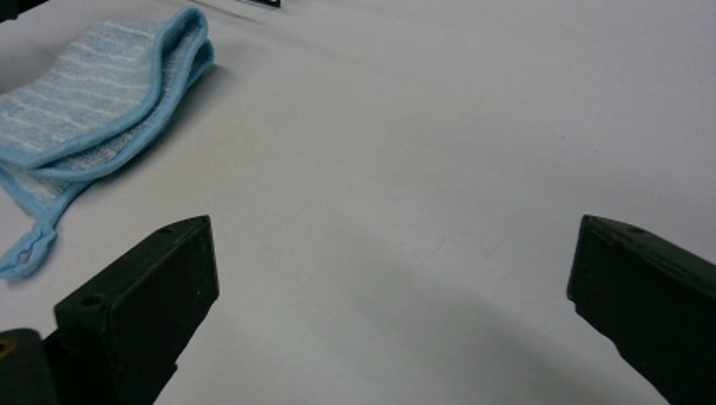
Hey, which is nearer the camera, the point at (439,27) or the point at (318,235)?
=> It looks like the point at (318,235) is nearer.
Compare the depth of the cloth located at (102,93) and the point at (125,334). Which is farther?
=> The cloth located at (102,93) is deeper.
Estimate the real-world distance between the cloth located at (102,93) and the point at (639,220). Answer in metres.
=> Around 0.319 m, point to point.
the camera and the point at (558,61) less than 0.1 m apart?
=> nope
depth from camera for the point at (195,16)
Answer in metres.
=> The depth is 0.245 m.
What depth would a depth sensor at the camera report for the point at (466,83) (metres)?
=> The point at (466,83) sits about 0.215 m away.
